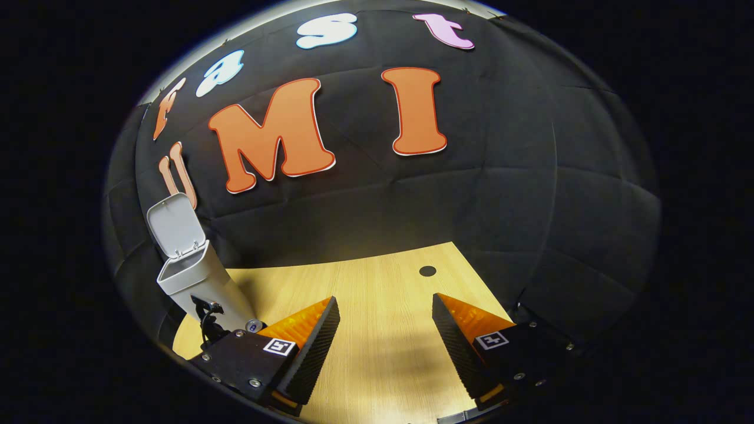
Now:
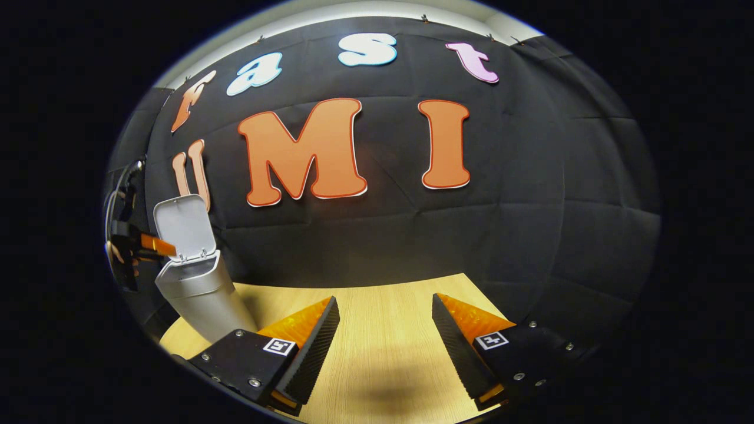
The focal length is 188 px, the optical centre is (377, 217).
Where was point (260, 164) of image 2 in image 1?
[232, 153]
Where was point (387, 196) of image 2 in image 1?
[358, 167]
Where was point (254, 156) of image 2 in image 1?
[226, 148]
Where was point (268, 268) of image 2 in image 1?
[257, 250]
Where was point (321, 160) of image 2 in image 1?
[287, 140]
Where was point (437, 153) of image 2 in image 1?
[407, 120]
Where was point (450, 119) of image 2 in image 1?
[418, 85]
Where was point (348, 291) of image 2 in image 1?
[335, 266]
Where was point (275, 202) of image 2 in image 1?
[251, 187]
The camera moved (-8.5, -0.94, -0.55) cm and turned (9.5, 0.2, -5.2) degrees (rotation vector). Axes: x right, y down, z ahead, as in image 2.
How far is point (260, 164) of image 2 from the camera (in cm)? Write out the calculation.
Same point in image 1: (232, 153)
Lens distortion: too large to triangulate
Depth ≈ 49.8 cm
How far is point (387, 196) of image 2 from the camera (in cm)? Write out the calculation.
Same point in image 1: (358, 167)
Lens distortion: too large to triangulate
Depth ≈ 61.6 cm
